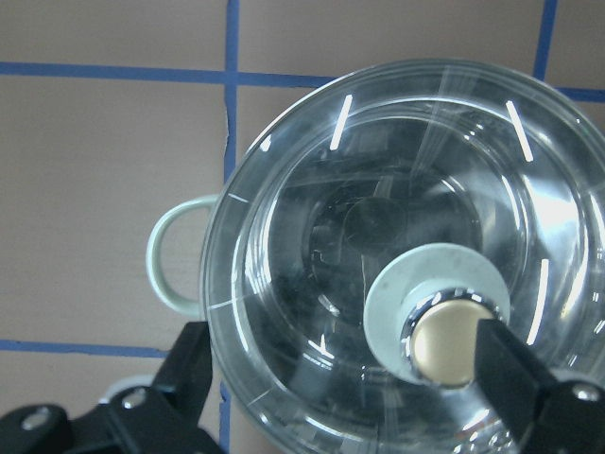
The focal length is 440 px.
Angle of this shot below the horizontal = 78°
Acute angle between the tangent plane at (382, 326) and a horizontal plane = 16°
